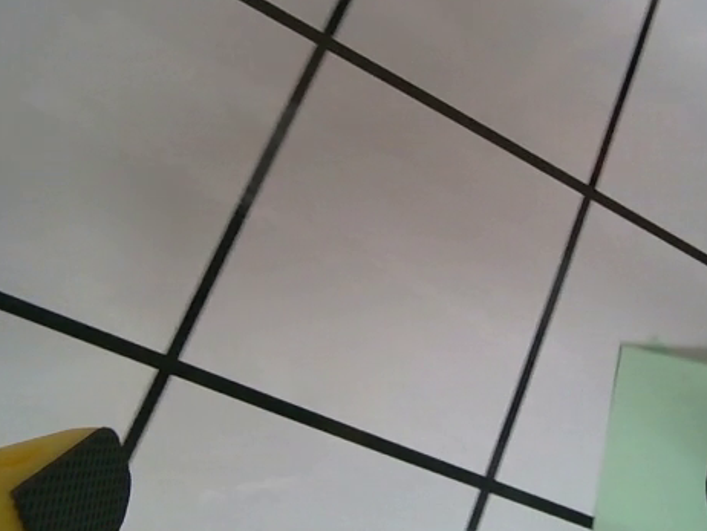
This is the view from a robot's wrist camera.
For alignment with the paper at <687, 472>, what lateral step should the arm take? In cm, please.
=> 9.5 right
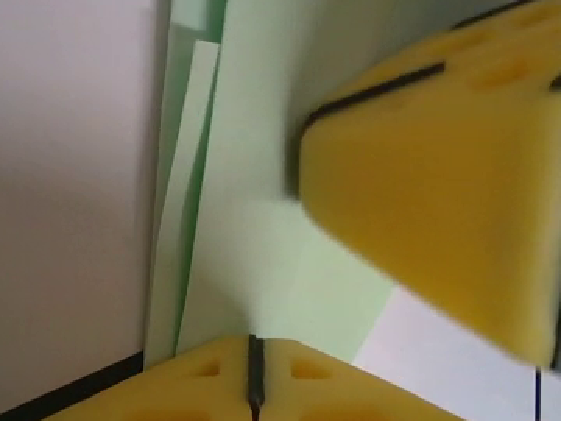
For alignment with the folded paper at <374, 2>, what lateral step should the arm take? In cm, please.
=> 2.1 right
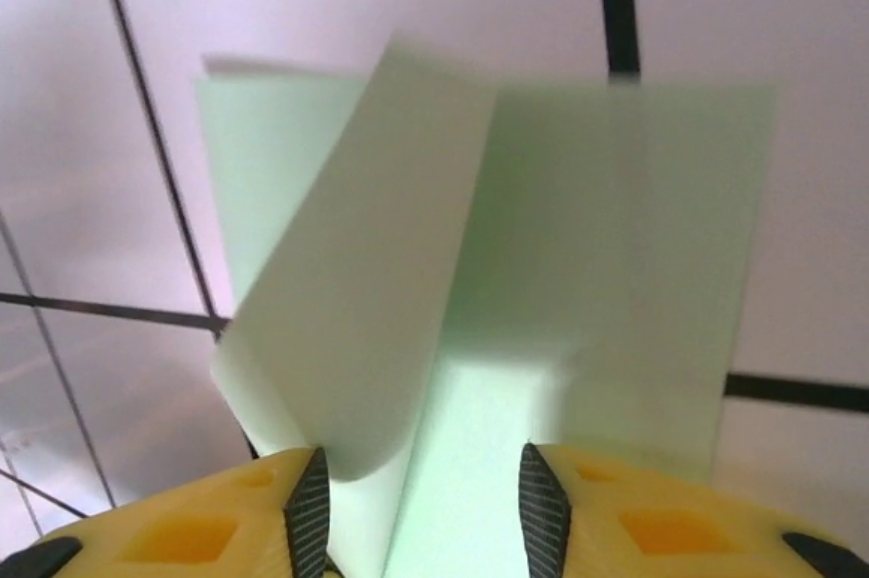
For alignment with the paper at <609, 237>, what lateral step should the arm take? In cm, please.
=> 2.5 right
